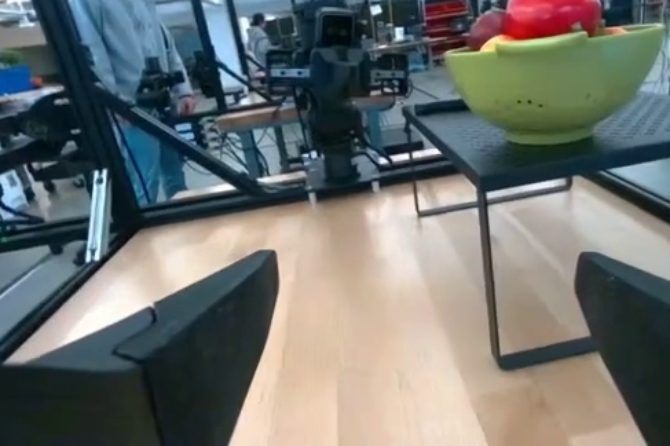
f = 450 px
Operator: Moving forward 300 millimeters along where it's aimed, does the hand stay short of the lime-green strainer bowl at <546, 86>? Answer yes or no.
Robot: no
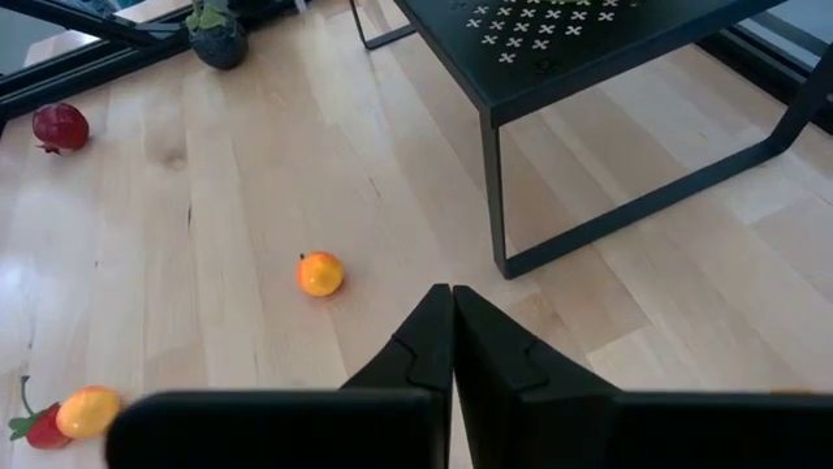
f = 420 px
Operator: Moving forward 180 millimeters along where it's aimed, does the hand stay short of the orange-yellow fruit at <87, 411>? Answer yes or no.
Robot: no
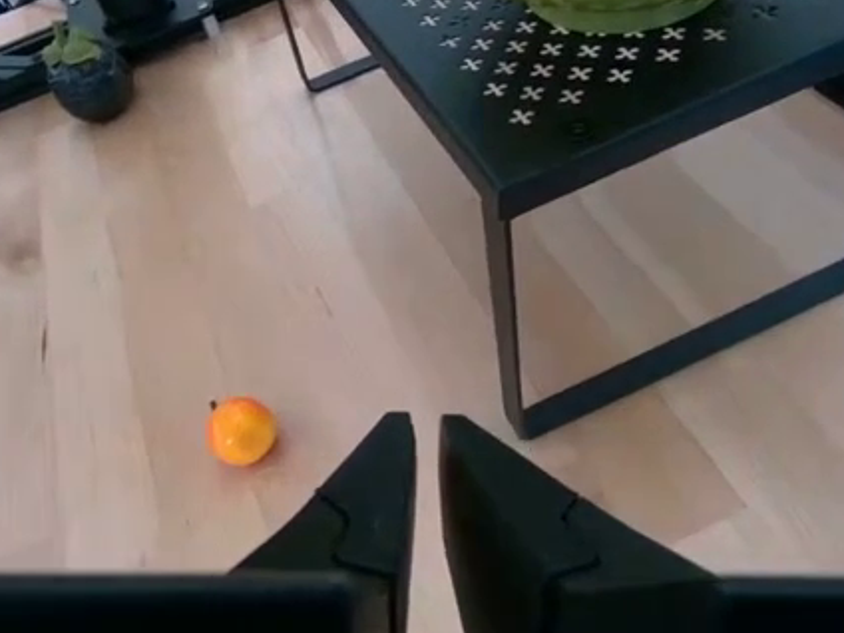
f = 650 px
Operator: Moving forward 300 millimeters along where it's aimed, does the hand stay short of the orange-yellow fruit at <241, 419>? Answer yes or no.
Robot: no
